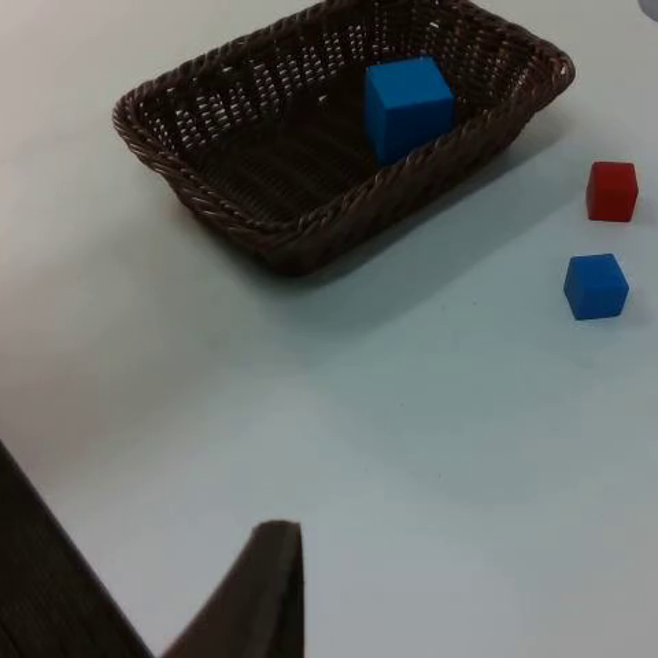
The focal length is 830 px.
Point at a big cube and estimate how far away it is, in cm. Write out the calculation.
Position in the image: (409, 107)
Endpoints: (365, 120), (451, 91)
Apparent span = sqrt((451 - 365)^2 + (120 - 91)^2) = 91 px
Physical span ≈ 6.8 cm
Distance = focal length * physical span / apparent span = 830 * 6.8 / 91 = 62.0 cm
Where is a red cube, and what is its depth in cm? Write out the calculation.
Position in the image: (613, 191)
Endpoints: (610, 221), (614, 161)
Apparent span = sqrt((614 - 610)^2 + (221 - 161)^2) = 60 px
Physical span ≈ 4.1 cm
Distance = focal length * physical span / apparent span = 830 * 4.1 / 60 = 56.7 cm
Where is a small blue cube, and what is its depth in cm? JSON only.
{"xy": [595, 285], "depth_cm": 51.1}
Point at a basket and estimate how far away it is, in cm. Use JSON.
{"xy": [244, 165], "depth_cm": 61.8}
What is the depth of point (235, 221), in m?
0.51
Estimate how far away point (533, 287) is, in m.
0.55
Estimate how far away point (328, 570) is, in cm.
41.6
